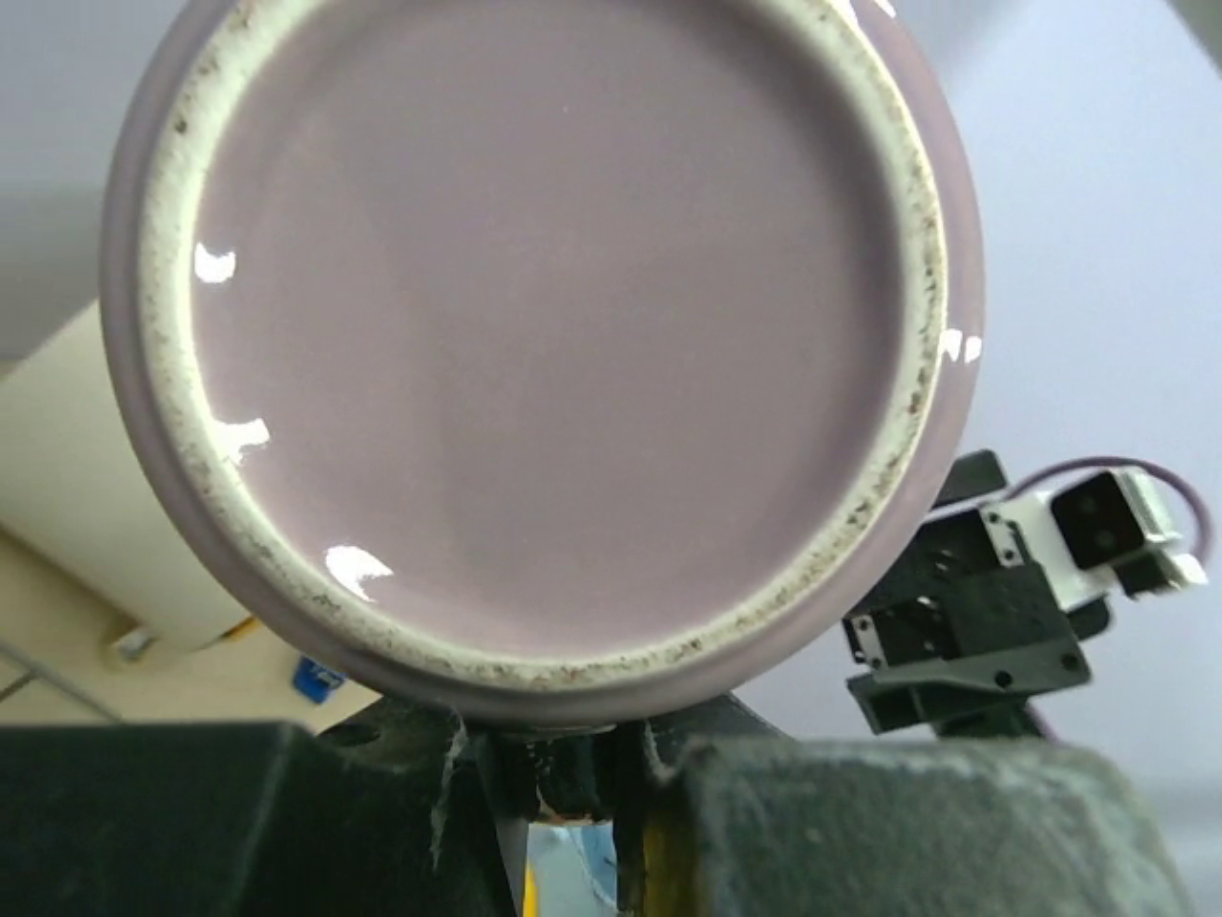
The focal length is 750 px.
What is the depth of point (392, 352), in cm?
8.6
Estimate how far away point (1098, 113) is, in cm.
67.9
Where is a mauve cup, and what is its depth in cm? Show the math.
Location: (541, 329)
Edge pixels: (111, 363), (974, 363)
Size in the image = 974 - 111 = 863 px
True size ≈ 9.5 cm
Depth = focal length × true size / size in the image = 750 × 9.5 / 863 = 8.3 cm
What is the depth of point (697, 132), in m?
0.085
